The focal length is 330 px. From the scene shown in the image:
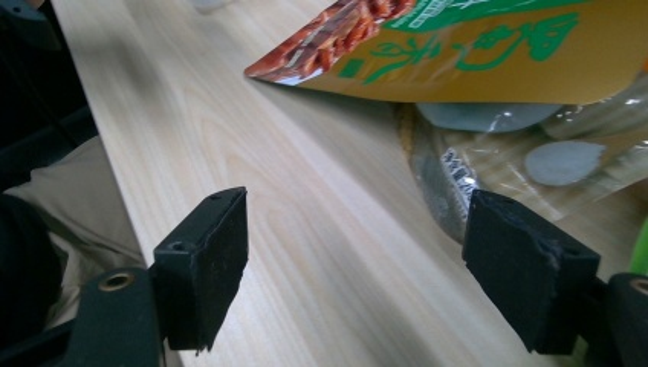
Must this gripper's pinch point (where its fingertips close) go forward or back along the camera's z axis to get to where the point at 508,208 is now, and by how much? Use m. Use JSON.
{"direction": "back", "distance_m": 0.027}

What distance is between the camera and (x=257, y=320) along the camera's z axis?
0.509ft

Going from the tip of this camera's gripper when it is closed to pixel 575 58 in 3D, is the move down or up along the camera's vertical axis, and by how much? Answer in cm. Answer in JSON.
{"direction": "up", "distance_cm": 4.6}

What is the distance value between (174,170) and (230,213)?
148 millimetres

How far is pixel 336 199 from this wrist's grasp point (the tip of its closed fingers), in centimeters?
7.0

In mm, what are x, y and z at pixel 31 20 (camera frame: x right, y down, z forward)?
(-145, -81, 164)

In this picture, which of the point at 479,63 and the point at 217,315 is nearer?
the point at 217,315

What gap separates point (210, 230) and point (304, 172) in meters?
0.123

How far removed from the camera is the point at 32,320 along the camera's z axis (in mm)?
241

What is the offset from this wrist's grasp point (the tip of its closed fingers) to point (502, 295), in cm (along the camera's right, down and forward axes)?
(3.6, 2.1, -3.0)

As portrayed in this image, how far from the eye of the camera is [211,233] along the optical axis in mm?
74

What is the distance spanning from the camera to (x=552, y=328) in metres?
0.068

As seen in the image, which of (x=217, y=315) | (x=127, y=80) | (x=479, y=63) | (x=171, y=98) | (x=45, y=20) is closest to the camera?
(x=217, y=315)

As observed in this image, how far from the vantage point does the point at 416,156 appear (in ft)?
0.591

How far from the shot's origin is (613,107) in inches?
5.44

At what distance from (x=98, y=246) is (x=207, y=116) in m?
0.192

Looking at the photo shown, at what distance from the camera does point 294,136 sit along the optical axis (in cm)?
21.2

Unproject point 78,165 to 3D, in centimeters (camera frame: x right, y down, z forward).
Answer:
(-25.9, -1.9, 34.8)

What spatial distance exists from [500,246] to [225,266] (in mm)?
69

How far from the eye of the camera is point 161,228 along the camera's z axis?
0.192 metres

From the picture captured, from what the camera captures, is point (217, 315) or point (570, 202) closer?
point (217, 315)

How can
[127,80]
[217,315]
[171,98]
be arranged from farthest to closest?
1. [127,80]
2. [171,98]
3. [217,315]

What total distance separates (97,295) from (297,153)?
0.497 feet

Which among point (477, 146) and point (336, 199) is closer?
point (477, 146)

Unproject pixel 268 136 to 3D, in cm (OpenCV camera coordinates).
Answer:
(-3.6, -3.0, 21.6)

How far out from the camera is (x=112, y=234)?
1.064ft

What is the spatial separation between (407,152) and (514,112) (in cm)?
5.7
